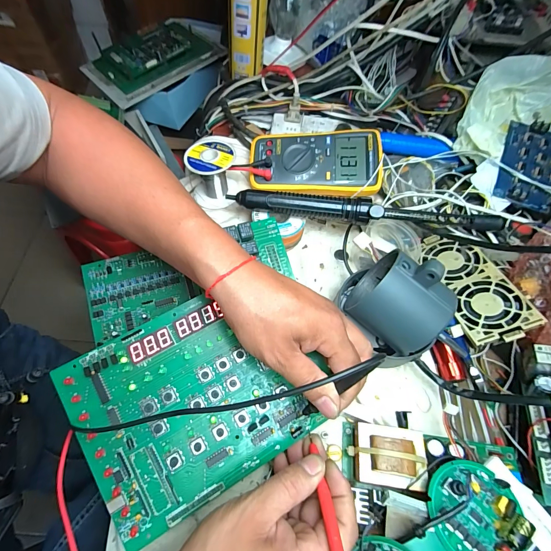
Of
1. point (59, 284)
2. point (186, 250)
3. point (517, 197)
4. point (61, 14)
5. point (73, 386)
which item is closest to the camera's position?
point (186, 250)

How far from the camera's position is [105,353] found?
27.0 cm

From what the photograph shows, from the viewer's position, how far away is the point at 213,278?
0.23 meters

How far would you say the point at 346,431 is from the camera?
0.32m

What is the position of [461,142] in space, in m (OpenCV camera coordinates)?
(0.251, -0.181, 0.448)

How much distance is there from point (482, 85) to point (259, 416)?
0.52 metres

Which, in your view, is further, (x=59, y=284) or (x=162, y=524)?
(x=59, y=284)

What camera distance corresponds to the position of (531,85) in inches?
16.97

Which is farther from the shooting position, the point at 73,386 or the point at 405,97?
the point at 405,97

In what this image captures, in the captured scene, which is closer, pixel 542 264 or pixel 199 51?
pixel 542 264

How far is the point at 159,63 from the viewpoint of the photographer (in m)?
0.71

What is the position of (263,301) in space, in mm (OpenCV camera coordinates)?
(-9, 19, 223)

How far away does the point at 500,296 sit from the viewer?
33.9 cm

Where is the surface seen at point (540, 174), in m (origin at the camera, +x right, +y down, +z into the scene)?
(0.326, -0.124, 0.412)

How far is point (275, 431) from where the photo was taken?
279 mm

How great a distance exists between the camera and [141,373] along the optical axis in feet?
0.89

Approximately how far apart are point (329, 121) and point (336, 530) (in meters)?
0.54

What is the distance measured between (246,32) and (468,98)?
1.196ft

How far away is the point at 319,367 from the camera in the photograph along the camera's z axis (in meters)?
0.24

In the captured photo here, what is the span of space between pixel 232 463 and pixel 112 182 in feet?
0.84

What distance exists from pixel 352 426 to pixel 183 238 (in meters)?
0.25

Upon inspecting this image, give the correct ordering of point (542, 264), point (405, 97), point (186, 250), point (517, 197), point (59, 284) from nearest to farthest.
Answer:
point (186, 250)
point (542, 264)
point (517, 197)
point (405, 97)
point (59, 284)

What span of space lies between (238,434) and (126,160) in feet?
0.83
